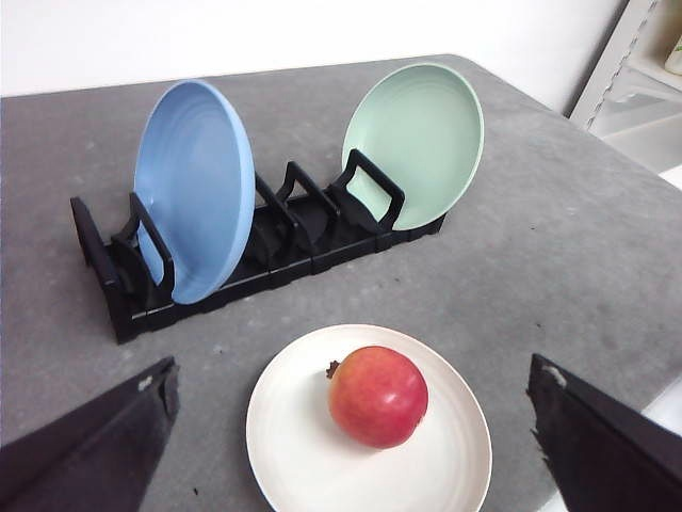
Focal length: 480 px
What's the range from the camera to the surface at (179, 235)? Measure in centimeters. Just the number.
49.6
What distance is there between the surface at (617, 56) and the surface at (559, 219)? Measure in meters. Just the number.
1.136
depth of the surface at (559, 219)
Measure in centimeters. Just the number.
73.0
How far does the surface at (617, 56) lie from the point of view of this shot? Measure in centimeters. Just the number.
155.1
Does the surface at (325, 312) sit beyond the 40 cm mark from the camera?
yes
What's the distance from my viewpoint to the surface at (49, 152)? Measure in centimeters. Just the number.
61.5
